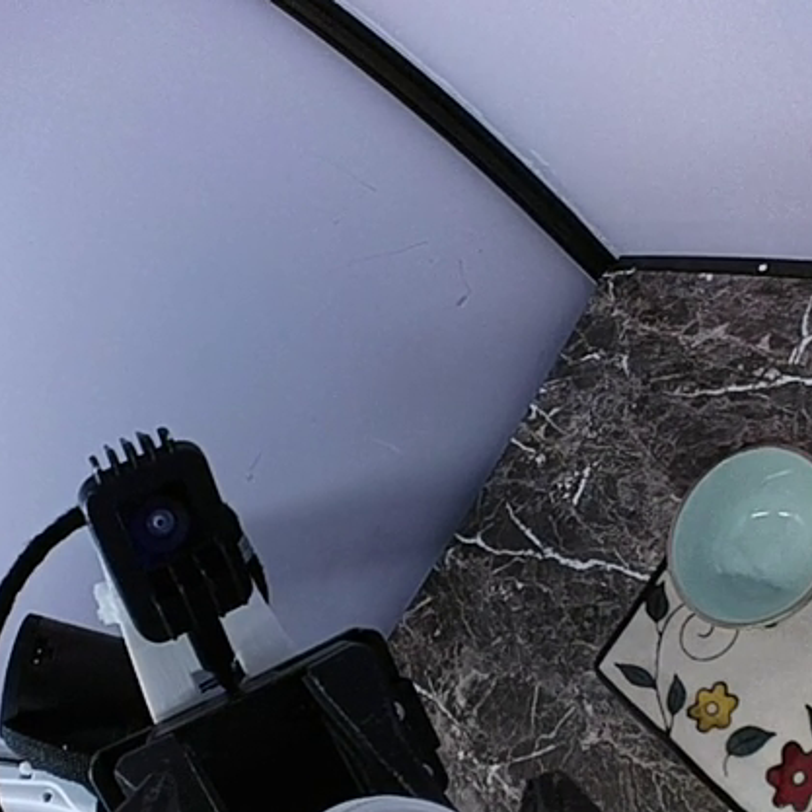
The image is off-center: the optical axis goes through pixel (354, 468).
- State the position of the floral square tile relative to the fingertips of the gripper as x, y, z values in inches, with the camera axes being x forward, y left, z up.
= 10.0, -10.1, -3.9
